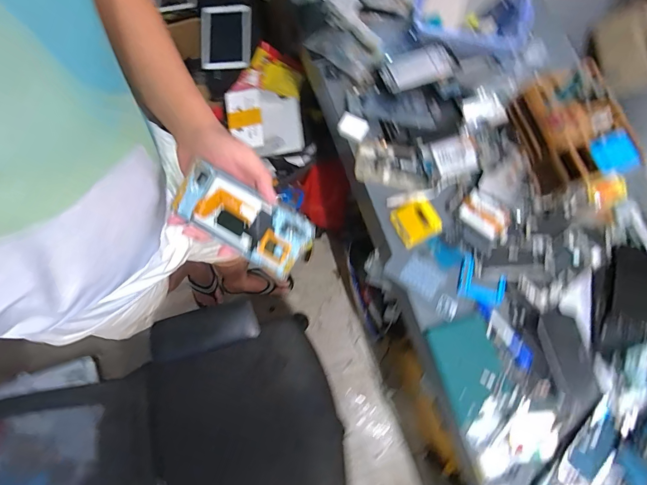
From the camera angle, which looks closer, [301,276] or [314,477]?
[314,477]

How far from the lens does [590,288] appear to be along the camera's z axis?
66.9cm

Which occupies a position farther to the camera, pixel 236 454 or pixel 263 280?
pixel 263 280

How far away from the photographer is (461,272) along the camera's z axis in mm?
687

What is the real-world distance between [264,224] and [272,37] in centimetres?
114.8

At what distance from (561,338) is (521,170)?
0.320 m

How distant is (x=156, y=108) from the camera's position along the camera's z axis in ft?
1.279

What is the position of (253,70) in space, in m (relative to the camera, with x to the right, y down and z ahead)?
(-0.220, -0.535, 1.071)

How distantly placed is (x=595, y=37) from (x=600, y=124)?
21.29 inches

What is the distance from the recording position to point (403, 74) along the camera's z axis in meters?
0.699

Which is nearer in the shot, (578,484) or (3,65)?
(3,65)

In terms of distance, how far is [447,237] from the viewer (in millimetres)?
700

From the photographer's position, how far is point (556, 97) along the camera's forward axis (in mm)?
653

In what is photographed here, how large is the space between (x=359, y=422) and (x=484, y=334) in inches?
32.02

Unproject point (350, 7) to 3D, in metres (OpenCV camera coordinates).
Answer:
(0.056, -0.488, 0.722)

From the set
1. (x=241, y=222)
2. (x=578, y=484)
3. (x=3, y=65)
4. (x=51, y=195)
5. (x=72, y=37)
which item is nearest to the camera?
(x=3, y=65)

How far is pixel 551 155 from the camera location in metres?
0.650

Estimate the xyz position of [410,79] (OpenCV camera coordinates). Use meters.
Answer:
(0.168, -0.321, 0.691)

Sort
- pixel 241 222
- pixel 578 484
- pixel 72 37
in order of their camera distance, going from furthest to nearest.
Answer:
pixel 578 484 > pixel 241 222 > pixel 72 37

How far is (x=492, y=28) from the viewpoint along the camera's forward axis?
2.387ft

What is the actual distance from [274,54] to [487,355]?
100.3 centimetres

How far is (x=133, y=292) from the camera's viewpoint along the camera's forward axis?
1.822 feet

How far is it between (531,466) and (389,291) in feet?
1.971
